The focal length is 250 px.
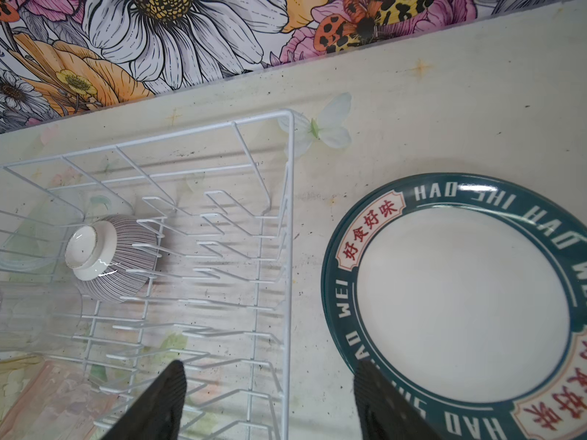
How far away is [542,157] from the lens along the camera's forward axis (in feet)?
0.903

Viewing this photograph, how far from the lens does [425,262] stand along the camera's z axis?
239 millimetres

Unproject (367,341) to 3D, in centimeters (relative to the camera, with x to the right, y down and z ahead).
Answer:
(6.3, 10.0, 21.7)

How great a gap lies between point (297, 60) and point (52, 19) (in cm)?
37.6

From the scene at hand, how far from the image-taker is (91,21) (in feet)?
1.166

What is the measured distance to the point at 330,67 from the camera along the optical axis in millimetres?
374

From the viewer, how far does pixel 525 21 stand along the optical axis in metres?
0.331

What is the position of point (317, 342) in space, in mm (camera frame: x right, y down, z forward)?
(23, 122, 258)

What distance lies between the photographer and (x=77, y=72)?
1.420ft

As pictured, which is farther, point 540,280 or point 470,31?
point 470,31

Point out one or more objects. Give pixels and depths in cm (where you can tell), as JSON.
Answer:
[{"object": "dish rack", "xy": [288, 228]}, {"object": "plates", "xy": [458, 304], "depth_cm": 22.4}]

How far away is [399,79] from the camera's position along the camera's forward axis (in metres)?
0.342

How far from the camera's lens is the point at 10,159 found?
498 mm

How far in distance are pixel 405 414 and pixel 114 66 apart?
0.586 meters

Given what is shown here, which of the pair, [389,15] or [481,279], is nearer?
[481,279]

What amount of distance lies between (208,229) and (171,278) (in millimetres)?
80

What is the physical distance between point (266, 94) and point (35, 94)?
0.509 m

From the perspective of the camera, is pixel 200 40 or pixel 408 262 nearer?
pixel 408 262
